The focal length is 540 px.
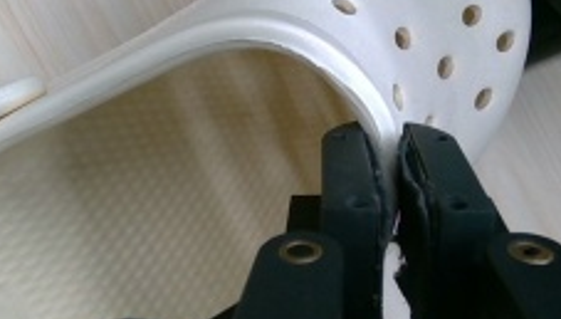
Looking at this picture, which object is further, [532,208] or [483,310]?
[532,208]

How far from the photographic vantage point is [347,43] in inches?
4.80

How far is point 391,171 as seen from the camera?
10.6 centimetres

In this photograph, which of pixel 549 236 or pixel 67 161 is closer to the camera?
pixel 67 161

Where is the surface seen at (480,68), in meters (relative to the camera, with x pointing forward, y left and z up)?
(0.161, -0.063, 0.029)

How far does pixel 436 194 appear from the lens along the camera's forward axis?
8.0 cm

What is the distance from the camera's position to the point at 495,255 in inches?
2.68

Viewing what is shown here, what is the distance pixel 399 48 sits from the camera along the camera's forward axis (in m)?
0.151

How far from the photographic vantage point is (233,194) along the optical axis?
0.198 meters

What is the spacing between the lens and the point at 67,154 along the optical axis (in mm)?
177

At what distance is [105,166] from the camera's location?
181mm

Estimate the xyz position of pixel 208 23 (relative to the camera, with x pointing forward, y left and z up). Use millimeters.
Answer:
(102, 13, 26)

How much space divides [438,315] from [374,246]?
0.046 feet

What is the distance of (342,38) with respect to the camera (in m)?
0.121

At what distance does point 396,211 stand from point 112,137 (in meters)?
0.115

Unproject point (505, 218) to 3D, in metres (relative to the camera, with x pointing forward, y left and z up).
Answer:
(0.281, -0.122, -0.032)

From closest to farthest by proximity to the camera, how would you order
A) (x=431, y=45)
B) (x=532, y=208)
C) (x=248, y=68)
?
1. (x=431, y=45)
2. (x=248, y=68)
3. (x=532, y=208)

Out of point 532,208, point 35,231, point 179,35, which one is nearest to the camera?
point 179,35

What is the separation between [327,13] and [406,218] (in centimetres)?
5.6

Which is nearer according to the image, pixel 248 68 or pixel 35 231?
pixel 35 231

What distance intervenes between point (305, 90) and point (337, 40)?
0.080 m

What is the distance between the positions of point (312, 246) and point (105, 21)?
0.165 meters

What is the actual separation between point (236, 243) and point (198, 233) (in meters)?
0.014
